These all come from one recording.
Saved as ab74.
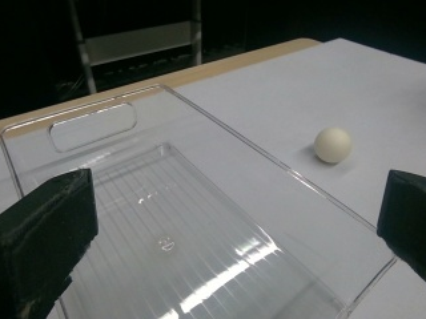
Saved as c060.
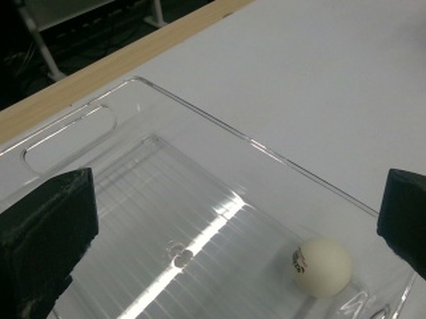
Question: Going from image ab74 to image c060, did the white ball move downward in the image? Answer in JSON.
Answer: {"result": "yes"}

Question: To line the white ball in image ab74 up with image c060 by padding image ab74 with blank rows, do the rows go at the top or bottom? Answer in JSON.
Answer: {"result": "top"}

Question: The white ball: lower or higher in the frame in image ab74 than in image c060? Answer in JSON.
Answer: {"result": "higher"}

